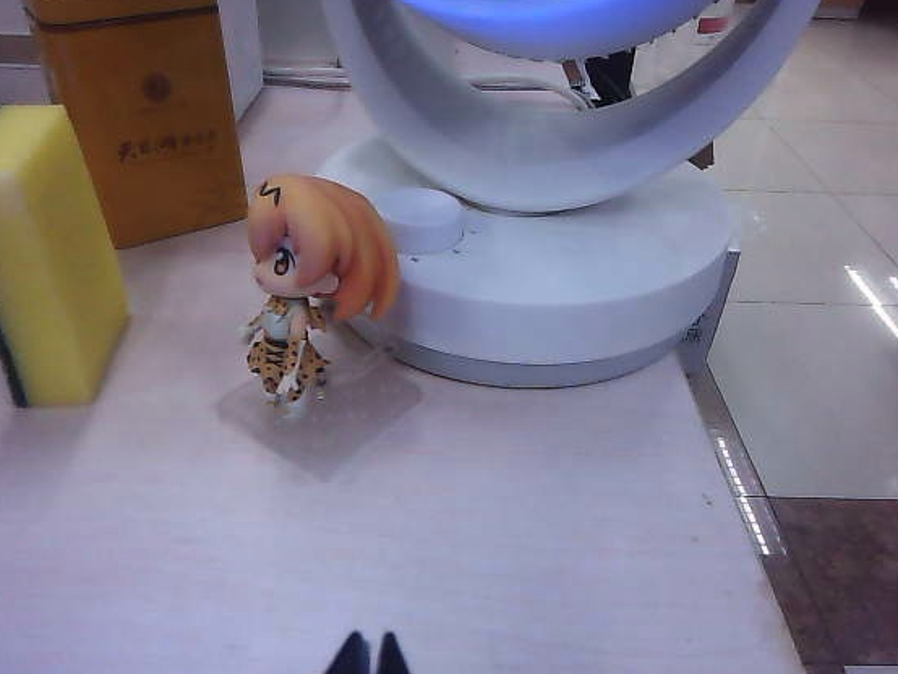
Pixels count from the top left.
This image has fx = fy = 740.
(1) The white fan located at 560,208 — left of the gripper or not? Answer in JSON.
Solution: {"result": false}
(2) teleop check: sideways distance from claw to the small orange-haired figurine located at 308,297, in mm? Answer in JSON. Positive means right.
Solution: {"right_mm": -43}
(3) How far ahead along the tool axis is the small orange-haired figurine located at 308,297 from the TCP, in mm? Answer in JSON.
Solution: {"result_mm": 178}
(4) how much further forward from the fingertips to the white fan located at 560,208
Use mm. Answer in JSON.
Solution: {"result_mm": 262}
